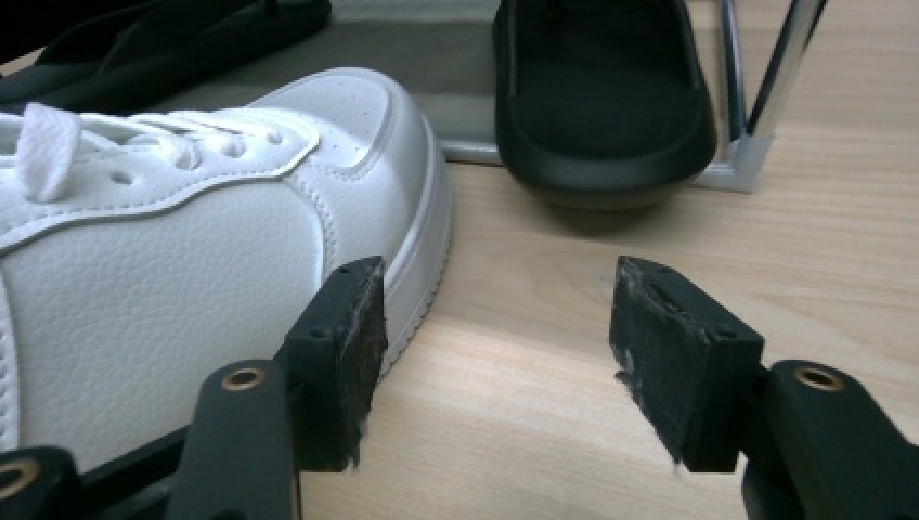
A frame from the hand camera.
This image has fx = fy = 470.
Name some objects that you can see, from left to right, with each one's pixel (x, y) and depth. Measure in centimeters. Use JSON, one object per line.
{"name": "black slide sandal", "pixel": [124, 59], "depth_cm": 30.7}
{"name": "white leather sneaker", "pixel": [144, 256], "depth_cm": 9.4}
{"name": "black slide sandal", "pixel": [603, 105], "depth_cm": 20.4}

